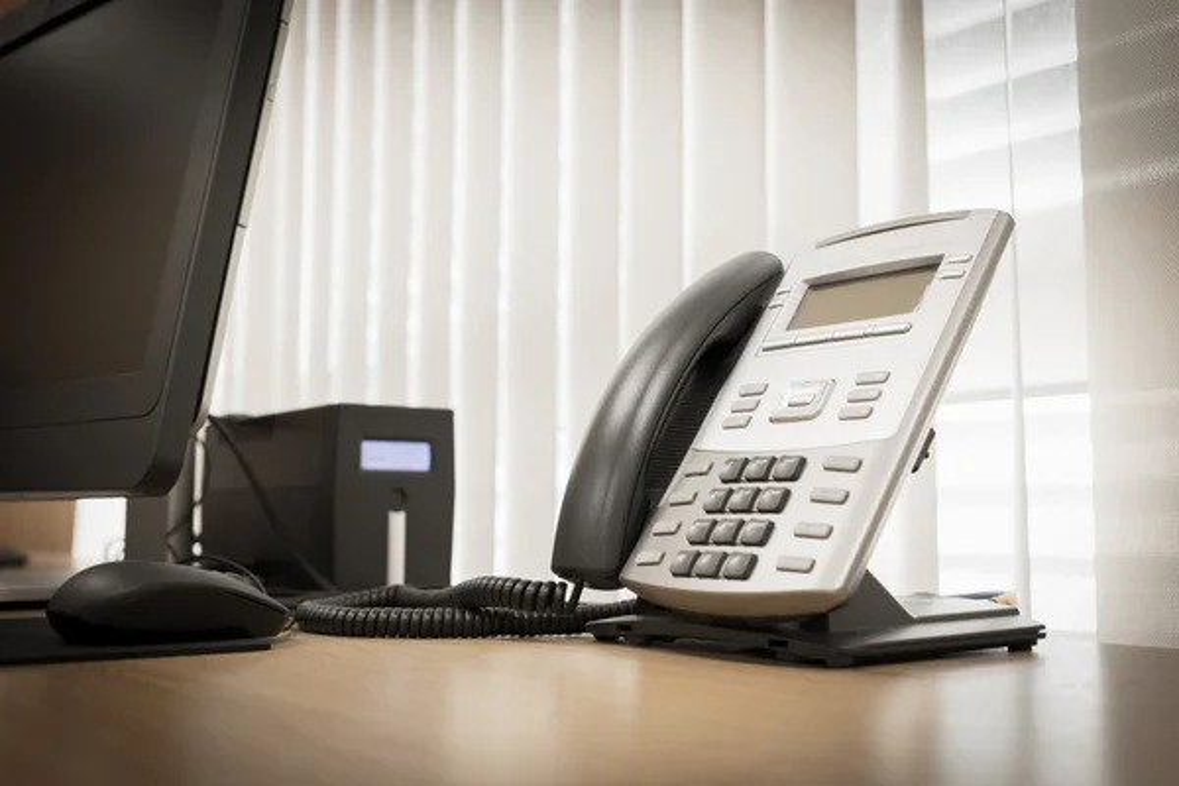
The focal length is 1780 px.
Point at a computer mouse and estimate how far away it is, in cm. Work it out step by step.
Location: (160, 606)
Edge pixels: (50, 604), (287, 612)
Apparent span = sqrt((287 - 50)**2 + (612 - 604)**2) = 237 px
Physical span ~ 10.7 cm
Depth = focal length * physical span / apparent span = 1780 * 10.7 / 237 = 80.4 cm
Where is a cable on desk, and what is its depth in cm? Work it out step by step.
Location: (456, 612)
Edge pixels: (295, 616), (633, 608)
Apparent span = sqrt((633 - 295)**2 + (616 - 608)**2) = 338 px
Physical span ~ 17.3 cm
Depth = focal length * physical span / apparent span = 1780 * 17.3 / 338 = 91.1 cm
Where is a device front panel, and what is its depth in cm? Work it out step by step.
Location: (820, 425)
Edge pixels: (694, 610), (973, 213)
Apparent span = sqrt((973 - 694)**2 + (610 - 213)**2) = 485 px
Physical span ~ 22.0 cm
Depth = focal length * physical span / apparent span = 1780 * 22.0 / 485 = 80.7 cm
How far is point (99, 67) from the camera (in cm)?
95.7
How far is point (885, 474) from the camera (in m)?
0.76
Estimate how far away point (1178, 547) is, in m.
1.13
